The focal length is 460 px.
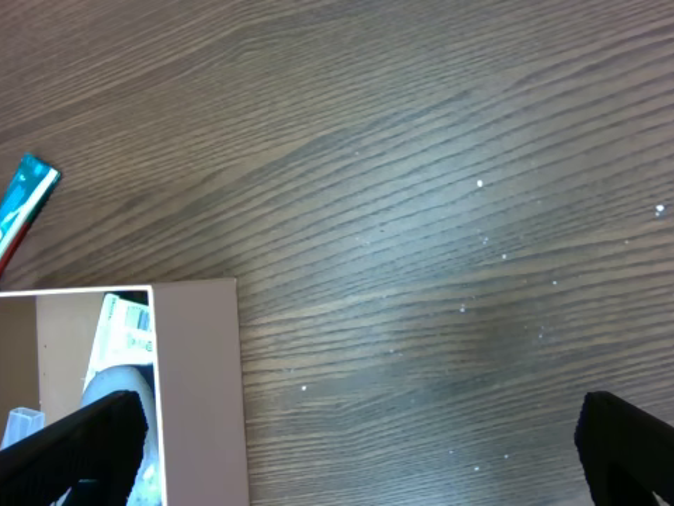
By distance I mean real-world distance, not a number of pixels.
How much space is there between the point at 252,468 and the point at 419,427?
13.1 cm

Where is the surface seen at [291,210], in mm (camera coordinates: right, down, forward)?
(-33, -32, 340)

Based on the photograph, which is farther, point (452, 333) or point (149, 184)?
point (149, 184)

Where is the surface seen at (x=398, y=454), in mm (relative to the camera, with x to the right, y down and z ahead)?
(43, 142, 319)

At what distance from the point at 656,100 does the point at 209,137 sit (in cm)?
31.4

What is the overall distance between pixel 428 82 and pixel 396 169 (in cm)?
6.5

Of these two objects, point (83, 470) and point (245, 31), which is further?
point (245, 31)

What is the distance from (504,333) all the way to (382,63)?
0.683 ft

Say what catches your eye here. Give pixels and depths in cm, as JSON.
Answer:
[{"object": "box", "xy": [195, 380], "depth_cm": 28.9}]

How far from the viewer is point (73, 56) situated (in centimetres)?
38.6

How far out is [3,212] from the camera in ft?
1.269

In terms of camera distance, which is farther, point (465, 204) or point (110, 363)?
point (110, 363)

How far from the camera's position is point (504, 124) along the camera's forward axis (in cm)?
30.6

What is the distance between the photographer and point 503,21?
1.006 feet

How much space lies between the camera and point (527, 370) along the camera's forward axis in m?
0.300

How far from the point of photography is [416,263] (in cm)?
31.8

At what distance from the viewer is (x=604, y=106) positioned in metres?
0.291

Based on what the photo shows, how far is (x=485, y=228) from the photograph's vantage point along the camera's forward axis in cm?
30.8
